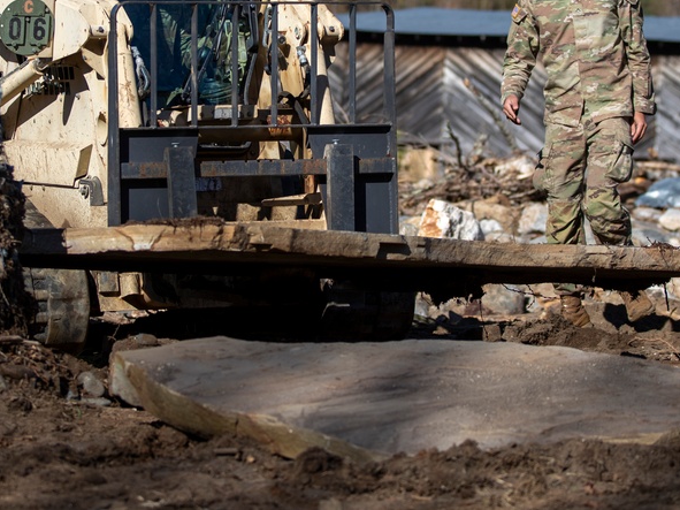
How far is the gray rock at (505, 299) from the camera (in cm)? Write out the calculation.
Endpoints: (480, 299), (525, 299)
Actual span ≈ 31.8 cm
Apparent span = 525 - 480 = 45 px
Focal length ≈ 2920 px
Depth = focal length · actual span / apparent span = 2920 · 31.8 / 45 = 2063.5 cm
